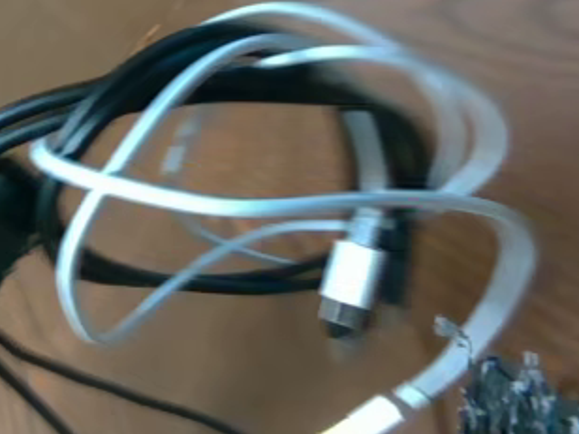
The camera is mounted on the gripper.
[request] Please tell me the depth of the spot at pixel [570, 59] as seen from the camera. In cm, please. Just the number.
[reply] 41.0
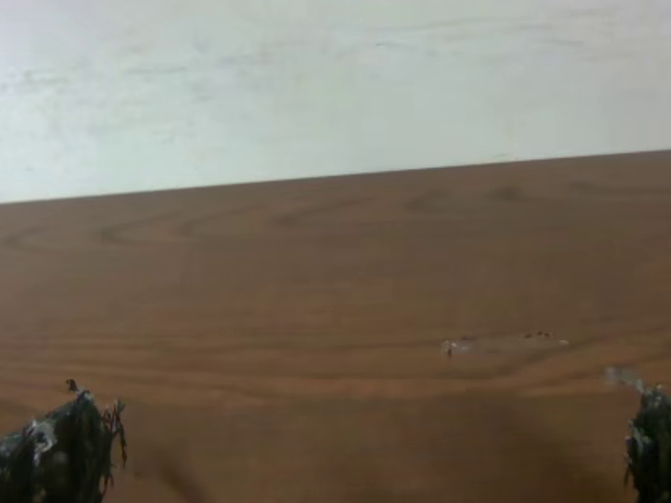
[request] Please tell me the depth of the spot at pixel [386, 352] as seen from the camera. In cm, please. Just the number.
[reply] 35.9
